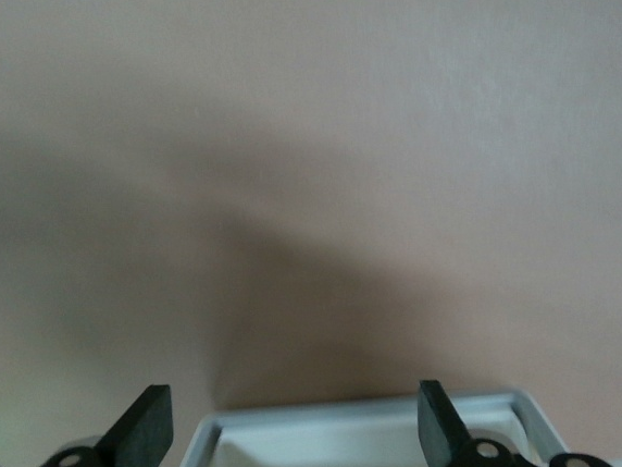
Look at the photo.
point (26,117) camera distance (cm): 32
point (106,385) z distance from camera (cm): 39
point (389,150)–point (551,309) distance (cm): 18
point (551,309) distance from viewpoint (cm): 33
point (376,237) camera range (cm): 32
point (389,150) camera distance (cm): 30
